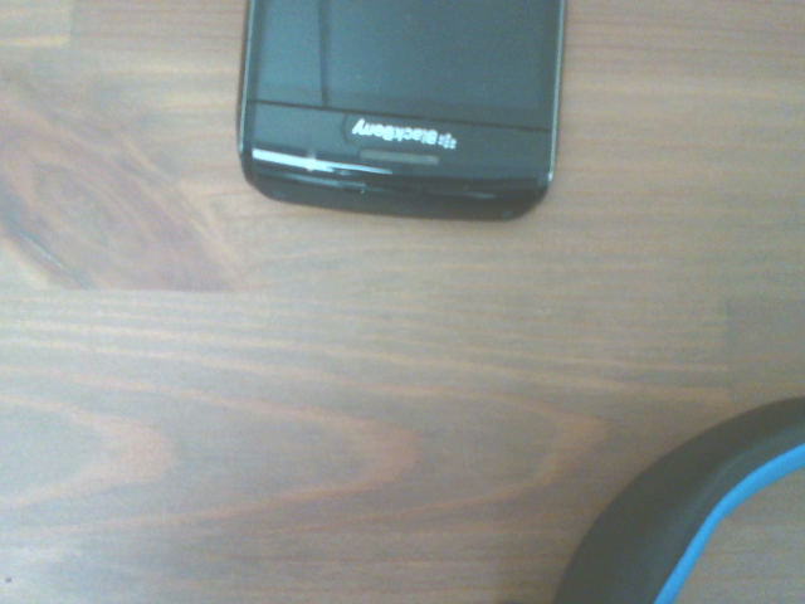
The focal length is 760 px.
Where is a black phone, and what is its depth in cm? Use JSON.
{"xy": [403, 102], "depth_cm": 14.0}
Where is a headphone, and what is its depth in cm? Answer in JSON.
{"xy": [705, 516], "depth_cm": 13.2}
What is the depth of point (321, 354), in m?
0.146
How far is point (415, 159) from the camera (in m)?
0.139
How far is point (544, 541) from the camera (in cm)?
14.8
